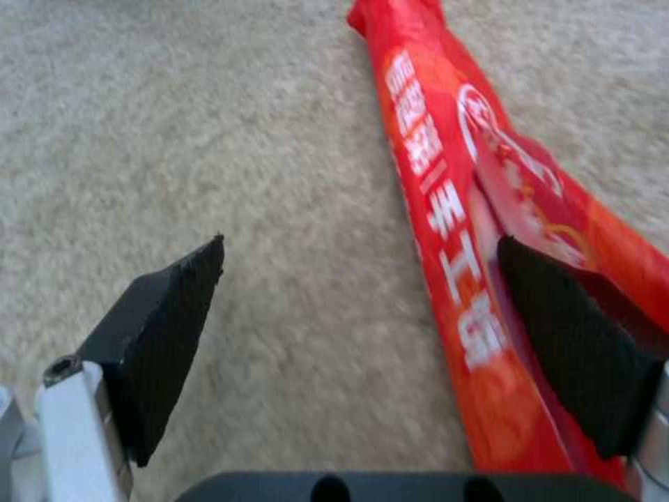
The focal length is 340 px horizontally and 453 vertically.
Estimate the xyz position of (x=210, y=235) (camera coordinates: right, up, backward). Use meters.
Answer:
(-0.051, 0.004, -0.137)

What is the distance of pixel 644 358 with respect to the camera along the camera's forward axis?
0.066 m

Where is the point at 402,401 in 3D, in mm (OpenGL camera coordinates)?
(21, -36, -107)

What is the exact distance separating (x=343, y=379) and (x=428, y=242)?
1.78 inches

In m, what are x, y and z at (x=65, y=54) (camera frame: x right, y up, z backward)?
(-0.159, 0.086, -0.197)

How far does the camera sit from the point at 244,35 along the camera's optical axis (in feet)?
0.656

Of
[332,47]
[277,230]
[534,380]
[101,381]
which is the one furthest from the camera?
[332,47]

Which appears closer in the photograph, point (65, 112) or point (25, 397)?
point (25, 397)

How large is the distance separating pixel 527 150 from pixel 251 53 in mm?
147

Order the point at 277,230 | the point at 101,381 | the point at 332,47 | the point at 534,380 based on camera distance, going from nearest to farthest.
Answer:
the point at 101,381 < the point at 534,380 < the point at 277,230 < the point at 332,47

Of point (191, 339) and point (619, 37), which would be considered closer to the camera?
point (191, 339)

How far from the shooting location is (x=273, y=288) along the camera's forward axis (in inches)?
4.94

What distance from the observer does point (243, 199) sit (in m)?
0.145

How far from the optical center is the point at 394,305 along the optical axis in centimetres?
12.1

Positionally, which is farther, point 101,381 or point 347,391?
point 347,391

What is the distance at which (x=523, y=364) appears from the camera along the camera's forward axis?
0.092m

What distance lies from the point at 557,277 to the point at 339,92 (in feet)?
0.398

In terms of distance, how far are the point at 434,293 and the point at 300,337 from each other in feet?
0.154

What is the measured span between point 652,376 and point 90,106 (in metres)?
0.232

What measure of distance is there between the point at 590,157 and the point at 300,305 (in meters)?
0.135

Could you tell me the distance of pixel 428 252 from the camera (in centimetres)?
11.8

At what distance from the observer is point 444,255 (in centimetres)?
11.3

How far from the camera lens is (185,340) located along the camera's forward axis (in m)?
0.093
